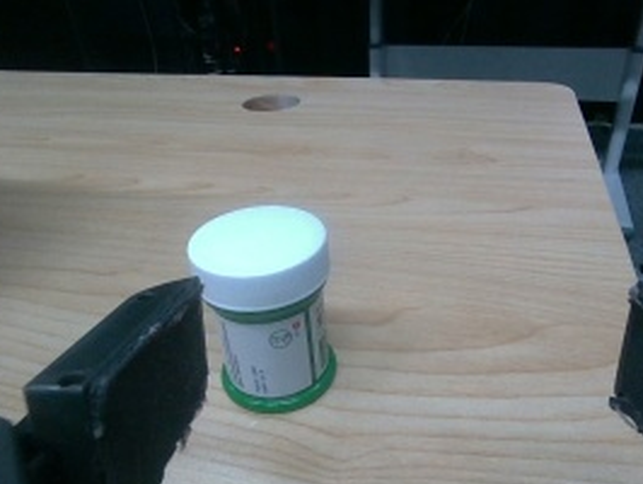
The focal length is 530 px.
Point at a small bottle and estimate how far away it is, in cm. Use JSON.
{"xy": [259, 248], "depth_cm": 14.6}
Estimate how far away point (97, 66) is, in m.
1.741
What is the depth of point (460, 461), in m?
0.148
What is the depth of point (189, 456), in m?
0.154
